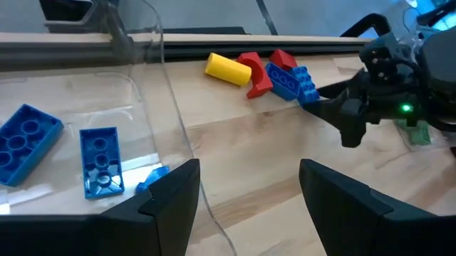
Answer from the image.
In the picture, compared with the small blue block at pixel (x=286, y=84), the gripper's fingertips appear lower.
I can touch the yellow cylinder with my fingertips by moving 19 millimetres left, 27 millimetres up and 229 millimetres forward.
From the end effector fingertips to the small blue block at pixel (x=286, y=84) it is 283 millimetres.
